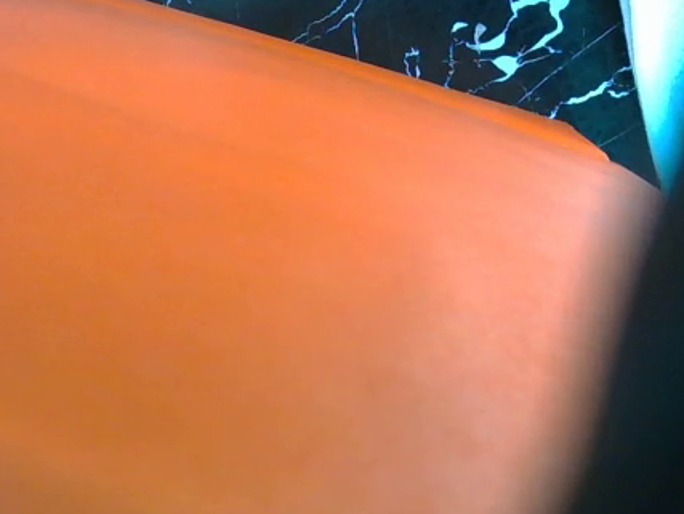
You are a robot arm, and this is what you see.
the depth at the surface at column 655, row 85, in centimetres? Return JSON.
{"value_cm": 23.1}
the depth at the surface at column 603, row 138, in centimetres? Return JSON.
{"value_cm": 25.6}
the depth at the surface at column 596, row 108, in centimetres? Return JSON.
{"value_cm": 25.3}
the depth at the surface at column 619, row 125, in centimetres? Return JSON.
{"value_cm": 25.4}
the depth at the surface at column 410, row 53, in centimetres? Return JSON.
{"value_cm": 25.3}
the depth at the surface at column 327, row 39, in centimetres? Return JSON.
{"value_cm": 25.5}
